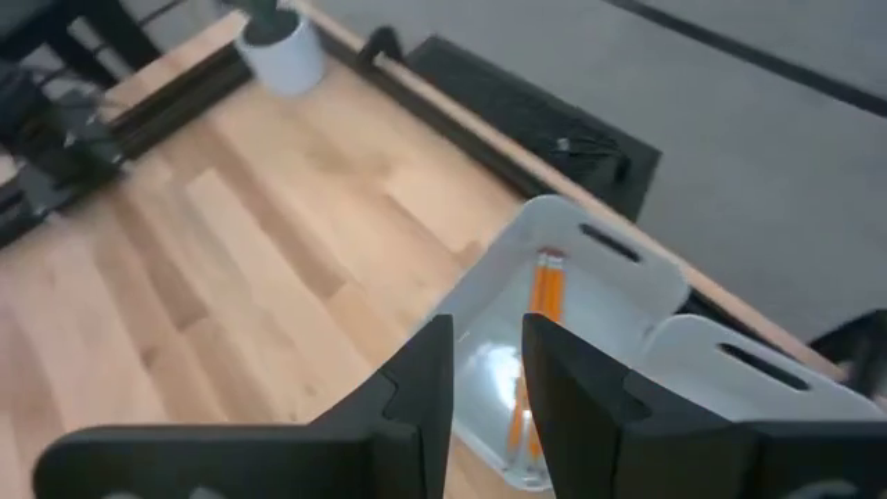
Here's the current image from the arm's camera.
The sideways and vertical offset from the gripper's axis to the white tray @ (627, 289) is 15 cm right and 11 cm down.
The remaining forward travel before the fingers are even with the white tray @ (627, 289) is 26 cm.
